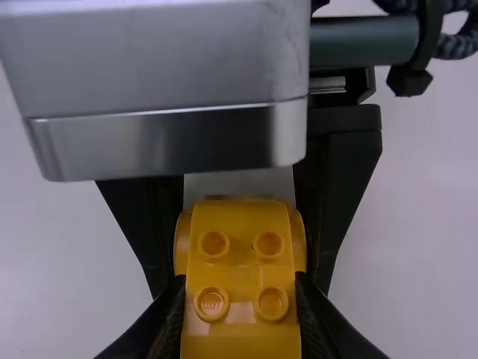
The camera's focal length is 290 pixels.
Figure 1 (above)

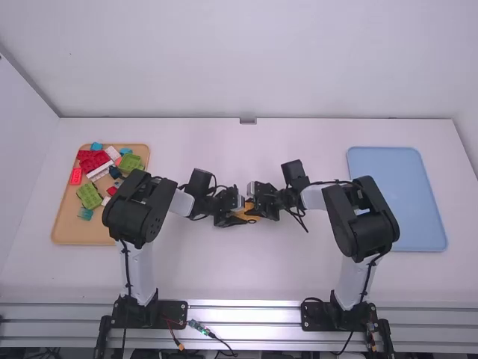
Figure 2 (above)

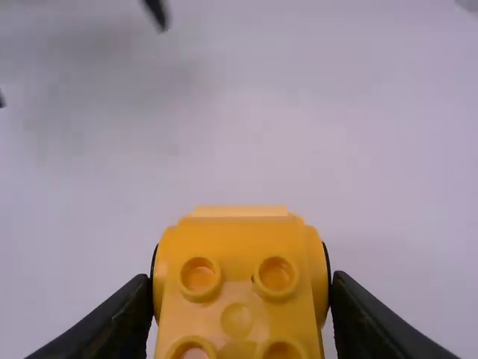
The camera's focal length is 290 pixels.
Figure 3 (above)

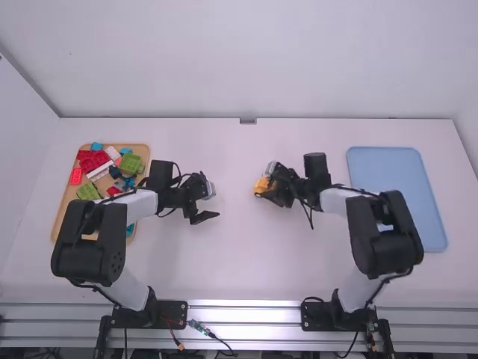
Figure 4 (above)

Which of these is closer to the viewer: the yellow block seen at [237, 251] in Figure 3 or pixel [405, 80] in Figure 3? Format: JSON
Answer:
{"answer": "yellow block seen at [237, 251] in Figure 3"}
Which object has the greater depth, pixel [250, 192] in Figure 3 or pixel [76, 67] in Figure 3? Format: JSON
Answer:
{"answer": "pixel [76, 67] in Figure 3"}
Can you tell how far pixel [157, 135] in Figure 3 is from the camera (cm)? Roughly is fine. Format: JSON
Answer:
{"answer_cm": 22}
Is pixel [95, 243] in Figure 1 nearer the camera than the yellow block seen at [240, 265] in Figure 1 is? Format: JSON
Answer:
{"answer": false}
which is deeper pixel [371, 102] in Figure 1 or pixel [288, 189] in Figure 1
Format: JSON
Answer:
{"answer": "pixel [371, 102] in Figure 1"}
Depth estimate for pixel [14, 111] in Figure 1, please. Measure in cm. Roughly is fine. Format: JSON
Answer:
{"answer_cm": 22}
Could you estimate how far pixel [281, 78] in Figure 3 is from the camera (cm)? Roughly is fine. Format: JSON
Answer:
{"answer_cm": 26}
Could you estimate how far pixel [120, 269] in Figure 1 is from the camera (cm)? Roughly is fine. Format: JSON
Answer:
{"answer_cm": 15}
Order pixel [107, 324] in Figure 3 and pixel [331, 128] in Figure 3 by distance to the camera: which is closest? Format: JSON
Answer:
{"answer": "pixel [107, 324] in Figure 3"}
